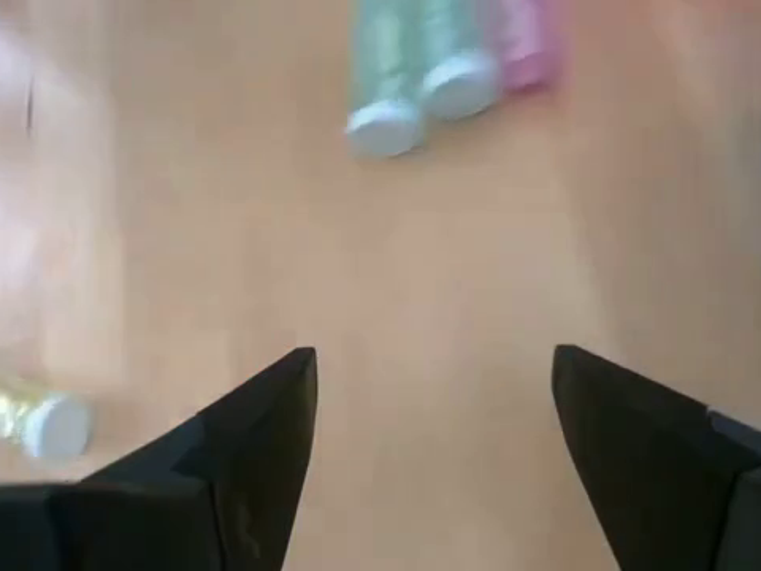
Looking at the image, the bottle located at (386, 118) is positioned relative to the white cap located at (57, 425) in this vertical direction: up.
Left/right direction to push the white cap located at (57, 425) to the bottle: right.
